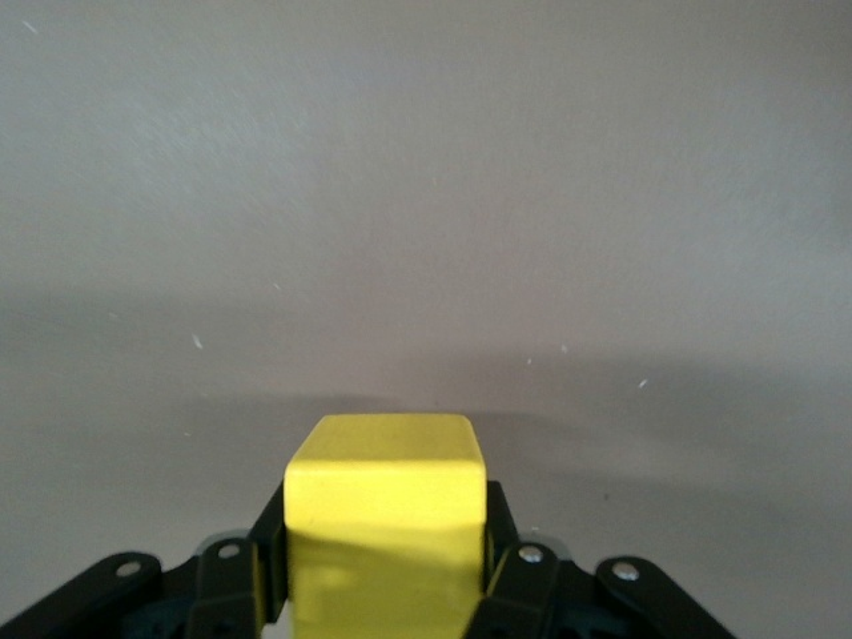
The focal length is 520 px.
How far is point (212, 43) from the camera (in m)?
0.207
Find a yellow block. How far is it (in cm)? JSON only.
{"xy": [382, 489], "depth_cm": 13.0}
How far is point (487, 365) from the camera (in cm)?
22.0
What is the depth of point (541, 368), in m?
0.219
